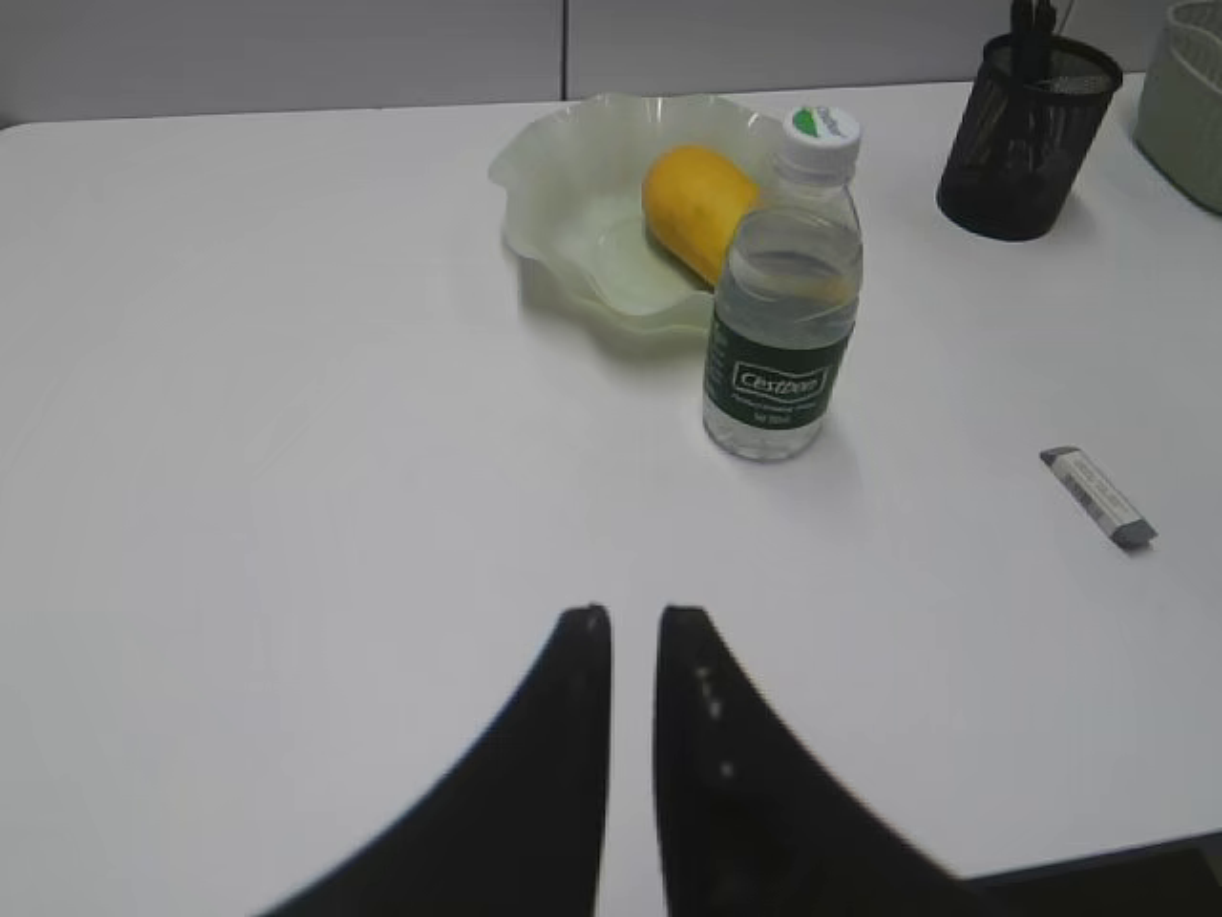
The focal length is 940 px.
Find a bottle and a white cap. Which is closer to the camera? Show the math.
Bottle: pixel (791, 276), depth ≈ 38.8 cm
White cap: pixel (821, 144), depth ≈ 35.2 cm
Depths: 35.2 < 38.8
Answer: white cap
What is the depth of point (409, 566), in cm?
41.4
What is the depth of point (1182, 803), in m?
0.358
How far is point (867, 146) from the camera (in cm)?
67.0
